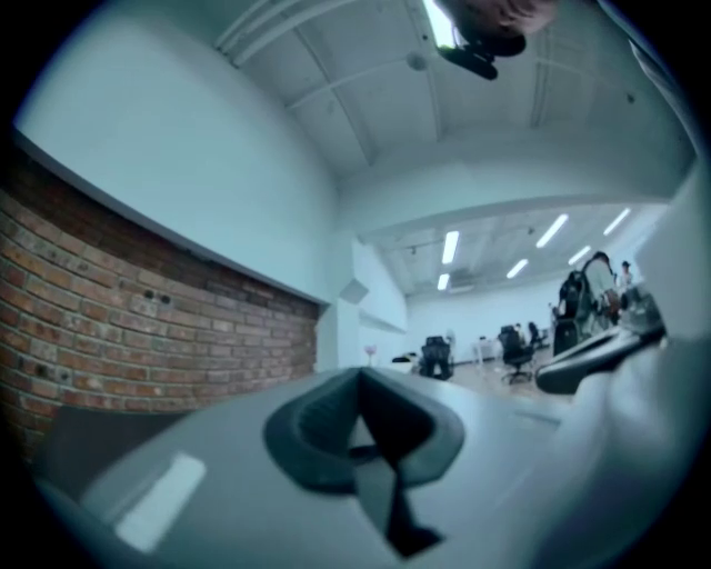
1. What's the distance to the spot at pixel (490, 222) from the camera position?
A. 2.66 metres B. 3.97 metres C. 5.91 metres D. 1.79 metres
A. 2.66 metres
2. Please report the distance between the lens and the spot at pixel (488, 377).
A. 4.64 metres B. 12.30 metres C. 7.56 metres D. 2.85 metres
D. 2.85 metres
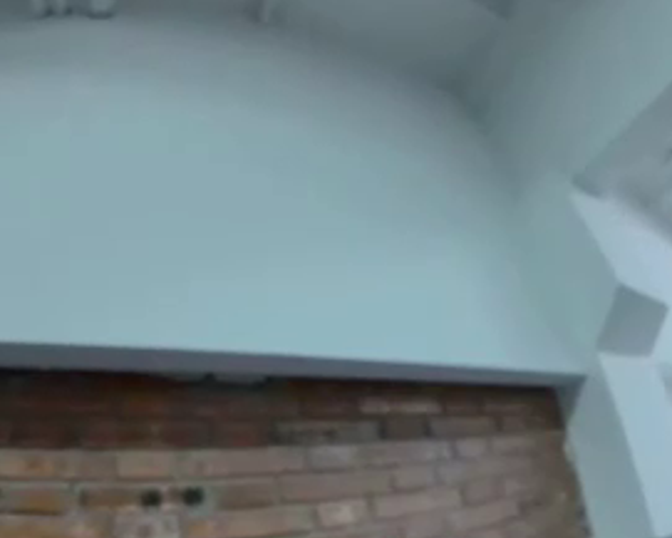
3. What's the distance to the spot at pixel (385, 73) from the camera position?
A. 1.72 metres B. 2.65 metres
A. 1.72 metres
4. Please report the distance between the lens and the spot at pixel (281, 53).
A. 8.27 metres B. 1.46 metres C. 2.60 metres D. 4.64 metres
B. 1.46 metres
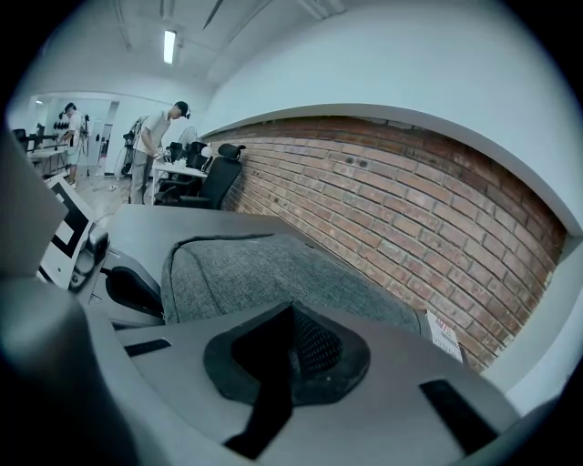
5. What's the distance to the spot at pixel (407, 277) from the camera position?
A. 0.43 metres B. 0.13 metres C. 0.24 metres D. 0.07 metres
A. 0.43 metres
6. Please report the distance between the lens and the spot at pixel (377, 121).
A. 0.25 metres B. 0.13 metres C. 0.47 metres
C. 0.47 metres
